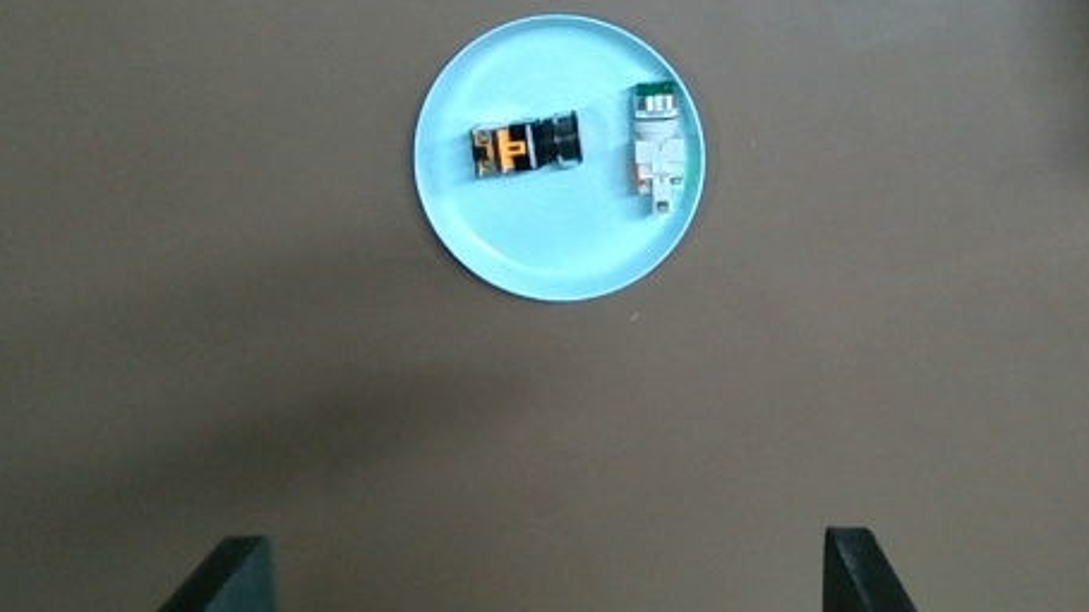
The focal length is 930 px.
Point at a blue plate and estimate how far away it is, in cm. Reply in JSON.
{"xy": [536, 241], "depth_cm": 61.2}
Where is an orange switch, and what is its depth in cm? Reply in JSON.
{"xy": [526, 147], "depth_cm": 57.5}
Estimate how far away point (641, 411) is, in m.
0.640
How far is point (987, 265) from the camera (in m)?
0.618
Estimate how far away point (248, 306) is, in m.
0.623
